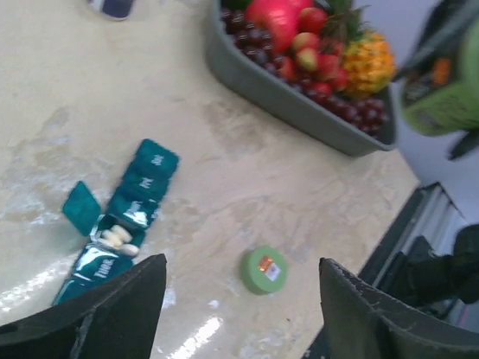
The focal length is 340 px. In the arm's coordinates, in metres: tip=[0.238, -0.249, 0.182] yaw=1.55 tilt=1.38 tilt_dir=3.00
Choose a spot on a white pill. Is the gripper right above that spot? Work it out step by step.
White pill: pixel (118, 229)
Going straight down, the gripper lands at: (134, 325)
Error right in the picture ~ -0.031 m
Error up in the picture ~ 0.072 m
Picture right, in the arm's axes = (cos(yaw), sin(yaw)) = (cos(1.55), sin(1.55)) = (0.021, 1.000)
Picture up, in the arm's axes = (-sin(yaw), cos(yaw)) = (-1.000, 0.021)
Move = error right * picture right + error up * picture up = -0.031 * (0.021, 1.000) + 0.072 * (-1.000, 0.021) = (-0.073, -0.029) m
Target = tip + move = (0.238, -0.249) + (-0.073, -0.029) = (0.165, -0.278) m
Length of the move = sqrt((-0.073)**2 + (-0.029)**2) = 0.079 m
Lined up (within 0.02 m)? 0.079 >= 0.02, so no
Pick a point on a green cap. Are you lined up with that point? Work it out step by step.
Green cap: pixel (265, 268)
Going straight down, the gripper lands at: (134, 325)
Error right in the picture ~ 0.118 m
Error up in the picture ~ 0.066 m
Picture right, in the arm's axes = (cos(yaw), sin(yaw)) = (cos(1.55), sin(1.55)) = (0.021, 1.000)
Picture up, in the arm's axes = (-sin(yaw), cos(yaw)) = (-1.000, 0.021)
Move = error right * picture right + error up * picture up = 0.118 * (0.021, 1.000) + 0.066 * (-1.000, 0.021) = (-0.064, 0.119) m
Target = tip + move = (0.238, -0.249) + (-0.064, 0.119) = (0.174, -0.130) m
Length of the move = sqrt((-0.064)**2 + 0.119**2) = 0.135 m
Lined up (within 0.02 m)? 0.135 >= 0.02, so no
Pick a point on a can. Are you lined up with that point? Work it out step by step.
Can: pixel (468, 88)
Going straight down, the gripper lands at: (134, 325)
Error right in the picture ~ 0.061 m
Error up in the picture ~ 0.066 m
Picture right, in the arm's axes = (cos(yaw), sin(yaw)) = (cos(1.55), sin(1.55)) = (0.021, 1.000)
Picture up, in the arm's axes = (-sin(yaw), cos(yaw)) = (-1.000, 0.021)
Move = error right * picture right + error up * picture up = 0.061 * (0.021, 1.000) + 0.066 * (-1.000, 0.021) = (-0.065, 0.062) m
Target = tip + move = (0.238, -0.249) + (-0.065, 0.062) = (0.173, -0.187) m
Length of the move = sqrt((-0.065)**2 + 0.062**2) = 0.090 m
Lined up (within 0.02 m)? 0.090 >= 0.02, so no
